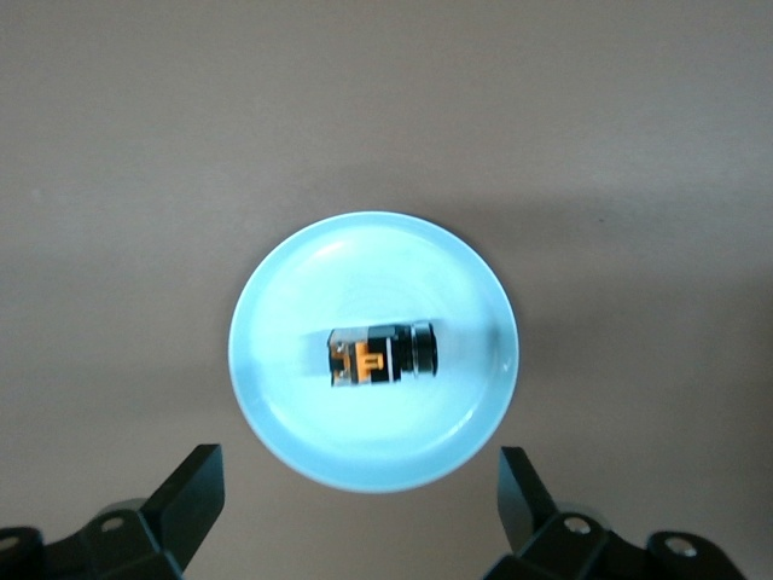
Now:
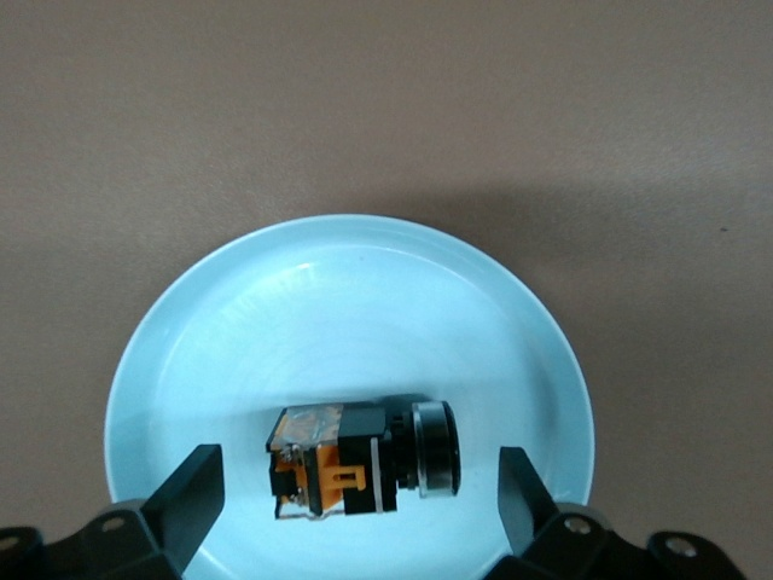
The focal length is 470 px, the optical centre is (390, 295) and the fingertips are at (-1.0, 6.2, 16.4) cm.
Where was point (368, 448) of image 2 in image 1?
[385, 344]
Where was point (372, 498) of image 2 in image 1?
[387, 373]
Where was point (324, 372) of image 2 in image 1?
[357, 306]
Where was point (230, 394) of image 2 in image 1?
[301, 319]
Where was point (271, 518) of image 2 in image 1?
[328, 387]
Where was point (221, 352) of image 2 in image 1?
[295, 294]
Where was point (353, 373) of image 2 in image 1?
[375, 307]
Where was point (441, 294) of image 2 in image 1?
[429, 259]
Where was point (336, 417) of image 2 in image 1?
[365, 329]
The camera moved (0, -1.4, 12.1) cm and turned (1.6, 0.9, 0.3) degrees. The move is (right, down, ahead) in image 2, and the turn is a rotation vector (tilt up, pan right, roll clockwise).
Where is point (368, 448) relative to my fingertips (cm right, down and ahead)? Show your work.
Match in image 1: (385, 344)
Lens distortion: small
Corrected for the turn = (385, 344) rotated by (-1.6, -0.9, -0.3) degrees = (378, 357)
Disparity in y = 357 - 448 = -91 px
Pixels from centre = 357 - 295 = 62 px
Depth = (focal length × move down - pixels from centre × move ahead) / disparity = (470 × (-1.4) - 62 × 12.1) / (-91) = (-658 - 750.2) / (-91) = -1408.2 / (-91) = 15.5 cm
Right of the camera = (x - centre x) × depth / focal length = (368 - 390) × 15.5 / 470 = -0.7 cm
Down from the camera = (y - centre y) × depth / focal length = (448 - 295) × 15.5 / 470 = 5.0 cm
From the fingertips = (right, down, depth) - fingertips = (-0.7, 5.0, 15.5) - (-1.0, 6.2, 16.4) = (0.3, -1.2, -0.9) cm
If I closed now, would that point be between the fingertips? maybe
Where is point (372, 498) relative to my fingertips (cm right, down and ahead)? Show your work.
Match in image 1: (387, 373)
Lens distortion: small
Corrected for the turn = (387, 373) rotated by (-1.6, -0.9, -0.3) degrees = (380, 387)
Disparity in y = 387 - 498 = -111 px
Pixels from centre = 387 - 295 = 92 px
Depth = (focal length × move down - pixels from centre × move ahead) / disparity = (470 × (-1.4) - 92 × 12.1) / (-111) = (-658 - 1113.2) / (-111) = -1771.2 / (-111) = 16.0 cm
Right of the camera = (x - centre x) × depth / focal length = (372 - 390) × 16.0 / 470 = -0.6 cm
Down from the camera = (y - centre y) × depth / focal length = (498 - 295) × 16.0 / 470 = 6.9 cm
From the fingertips = (right, down, depth) - fingertips = (-0.6, 6.9, 16.0) - (-1.0, 6.2, 16.4) = (0.4, 0.7, -0.4) cm
If I closed now, would that point be between the fingertips? yes
